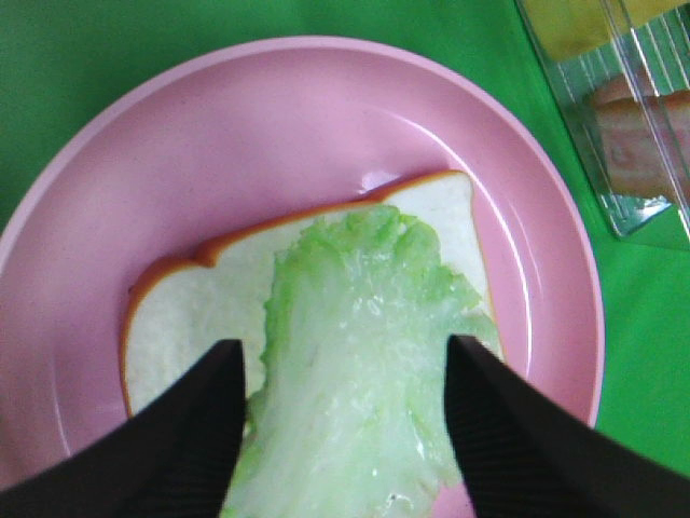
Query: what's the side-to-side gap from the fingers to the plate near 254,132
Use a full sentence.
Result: I need to move sideways to line up with the plate near 254,132, and the move is 0.029 metres to the left.
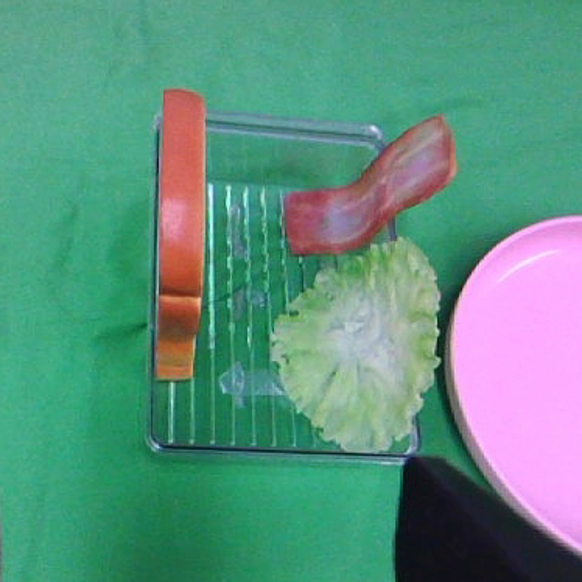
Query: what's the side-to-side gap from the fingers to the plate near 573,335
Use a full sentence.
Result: I need to move sideways to line up with the plate near 573,335, and the move is 0.230 metres to the right.
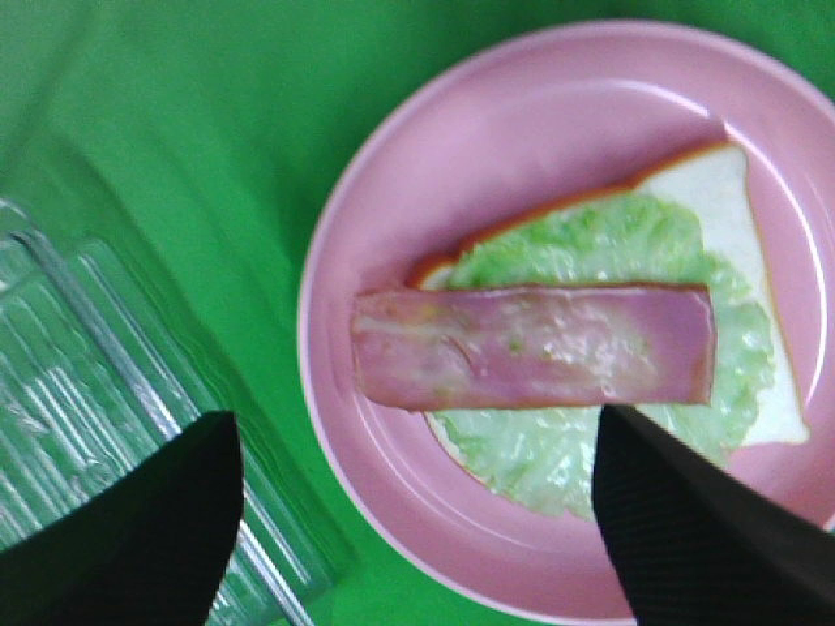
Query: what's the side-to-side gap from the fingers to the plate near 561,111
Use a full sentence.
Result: I need to move sideways to line up with the plate near 561,111, and the move is 0.053 metres to the right.
